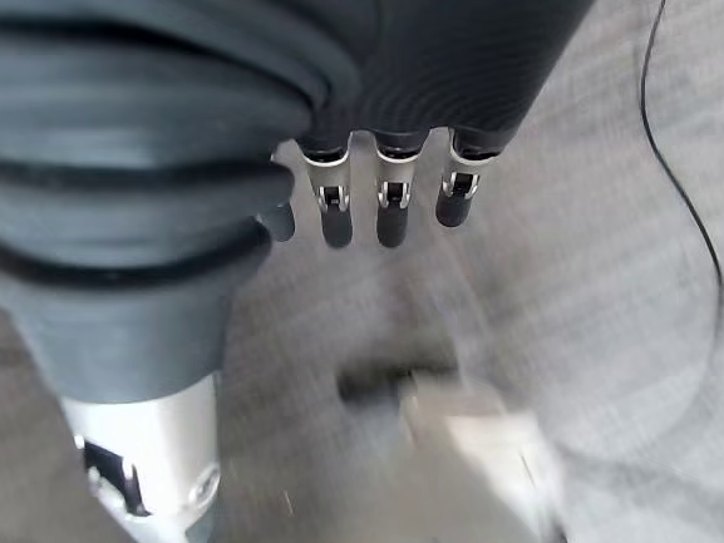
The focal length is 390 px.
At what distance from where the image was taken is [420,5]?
64 millimetres

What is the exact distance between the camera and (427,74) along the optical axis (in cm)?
7.8

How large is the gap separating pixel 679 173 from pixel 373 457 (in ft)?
2.015

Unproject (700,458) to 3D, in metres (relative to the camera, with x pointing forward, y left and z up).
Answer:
(0.564, -0.494, -0.273)

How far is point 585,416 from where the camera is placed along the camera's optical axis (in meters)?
0.579

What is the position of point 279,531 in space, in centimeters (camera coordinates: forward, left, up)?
(58.9, 12.8, -40.2)

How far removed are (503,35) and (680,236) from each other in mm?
674

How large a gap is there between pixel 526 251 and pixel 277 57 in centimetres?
60.1

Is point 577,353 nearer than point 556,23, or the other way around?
point 556,23

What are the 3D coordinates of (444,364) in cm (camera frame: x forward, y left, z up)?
(59.4, -12.5, -14.2)

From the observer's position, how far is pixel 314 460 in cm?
59.3

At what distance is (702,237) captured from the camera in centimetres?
58.3

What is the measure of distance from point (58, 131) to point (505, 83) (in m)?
0.077

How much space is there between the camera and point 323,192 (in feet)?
0.581

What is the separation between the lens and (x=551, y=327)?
0.589 m

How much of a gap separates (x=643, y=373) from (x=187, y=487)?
0.677m

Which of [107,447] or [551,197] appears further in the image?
[551,197]

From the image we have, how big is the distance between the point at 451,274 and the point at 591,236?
211 millimetres

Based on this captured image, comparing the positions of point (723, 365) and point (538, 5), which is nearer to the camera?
point (538, 5)

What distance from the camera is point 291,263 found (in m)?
0.619

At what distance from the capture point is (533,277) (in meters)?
0.595
